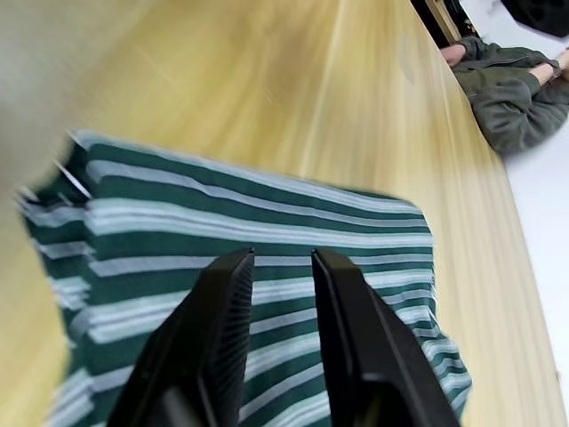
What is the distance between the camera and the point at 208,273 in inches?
2.99

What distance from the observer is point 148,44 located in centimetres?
15.8

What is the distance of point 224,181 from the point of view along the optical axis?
155 millimetres

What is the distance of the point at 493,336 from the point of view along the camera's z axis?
35.8 cm

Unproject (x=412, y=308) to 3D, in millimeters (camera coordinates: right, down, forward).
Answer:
(112, 68, 239)

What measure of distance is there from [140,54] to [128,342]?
0.15 meters

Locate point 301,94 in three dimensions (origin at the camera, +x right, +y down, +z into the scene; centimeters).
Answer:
(1.4, -12.1, 23.9)

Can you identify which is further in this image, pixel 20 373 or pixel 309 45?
pixel 309 45

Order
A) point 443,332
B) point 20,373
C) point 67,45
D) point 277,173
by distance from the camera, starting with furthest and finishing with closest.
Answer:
1. point 443,332
2. point 277,173
3. point 67,45
4. point 20,373

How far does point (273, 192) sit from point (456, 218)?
33.0cm

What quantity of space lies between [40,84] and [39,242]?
0.07m

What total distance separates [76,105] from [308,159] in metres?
0.15

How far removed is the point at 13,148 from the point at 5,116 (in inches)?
0.56

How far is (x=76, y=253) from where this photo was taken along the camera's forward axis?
4.33 inches

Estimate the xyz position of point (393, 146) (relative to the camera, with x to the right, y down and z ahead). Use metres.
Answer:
(0.129, -0.102, 0.325)

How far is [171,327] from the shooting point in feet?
0.20

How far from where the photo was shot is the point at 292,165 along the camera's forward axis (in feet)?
0.67

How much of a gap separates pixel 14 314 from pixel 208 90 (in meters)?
0.15

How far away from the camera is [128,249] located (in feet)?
0.39

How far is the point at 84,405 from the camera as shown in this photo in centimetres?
9.9

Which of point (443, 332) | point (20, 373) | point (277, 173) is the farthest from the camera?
point (443, 332)

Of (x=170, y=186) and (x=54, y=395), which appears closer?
(x=54, y=395)

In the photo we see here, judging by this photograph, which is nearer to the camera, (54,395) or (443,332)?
(54,395)
